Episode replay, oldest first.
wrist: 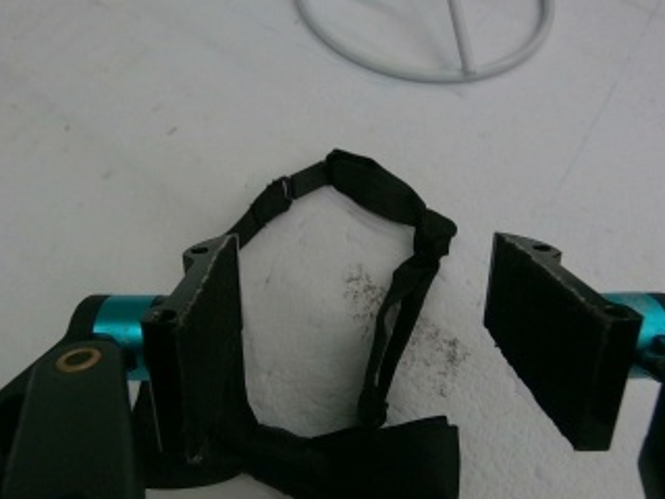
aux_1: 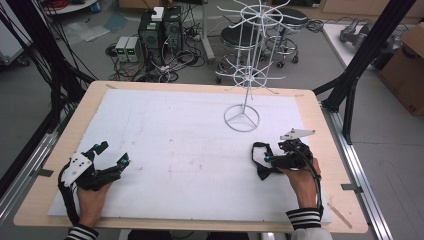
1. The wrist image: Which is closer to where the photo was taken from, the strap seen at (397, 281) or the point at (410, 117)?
strap seen at (397, 281)
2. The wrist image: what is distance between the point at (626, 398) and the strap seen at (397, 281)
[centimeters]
8.8
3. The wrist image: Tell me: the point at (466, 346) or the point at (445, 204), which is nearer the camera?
point at (466, 346)
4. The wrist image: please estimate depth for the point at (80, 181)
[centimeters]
17.9
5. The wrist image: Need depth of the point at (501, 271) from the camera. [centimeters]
10.0
